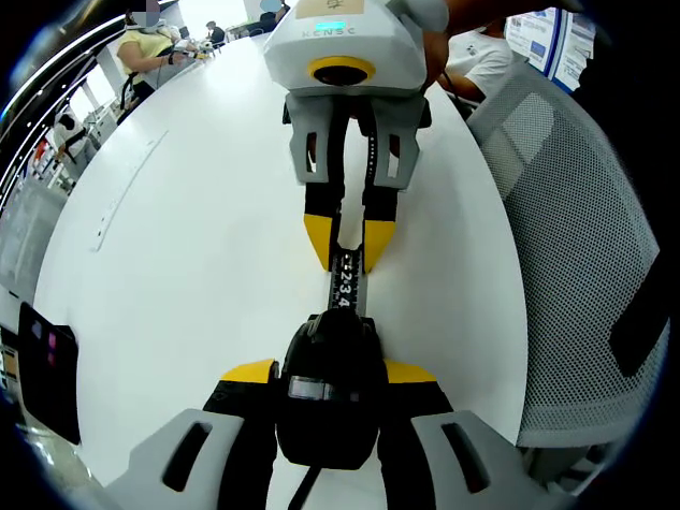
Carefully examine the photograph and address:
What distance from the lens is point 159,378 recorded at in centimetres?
14.8

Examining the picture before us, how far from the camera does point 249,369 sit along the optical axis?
8.9cm

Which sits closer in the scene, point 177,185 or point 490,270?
point 490,270

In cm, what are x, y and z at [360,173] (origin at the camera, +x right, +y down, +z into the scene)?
(2.2, -8.8, 23.5)

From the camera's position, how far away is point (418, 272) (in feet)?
0.612

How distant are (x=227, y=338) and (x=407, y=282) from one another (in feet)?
0.527

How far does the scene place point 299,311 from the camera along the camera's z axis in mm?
177

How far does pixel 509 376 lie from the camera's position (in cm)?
14.1

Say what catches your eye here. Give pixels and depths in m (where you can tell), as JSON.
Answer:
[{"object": "black tape measure case", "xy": [330, 378], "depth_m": 0.081}, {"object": "mesh chair", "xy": [578, 243]}]

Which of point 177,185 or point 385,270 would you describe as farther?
point 177,185

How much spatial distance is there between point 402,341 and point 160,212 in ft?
1.079

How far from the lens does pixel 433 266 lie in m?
0.188

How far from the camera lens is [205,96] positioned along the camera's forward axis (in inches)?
16.23

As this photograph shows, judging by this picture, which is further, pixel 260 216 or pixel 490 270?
pixel 260 216

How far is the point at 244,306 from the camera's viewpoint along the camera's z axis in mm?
180

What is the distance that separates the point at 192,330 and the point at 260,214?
0.133 metres

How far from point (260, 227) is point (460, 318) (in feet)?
0.662

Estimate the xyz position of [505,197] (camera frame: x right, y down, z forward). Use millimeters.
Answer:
(220, -78, 237)
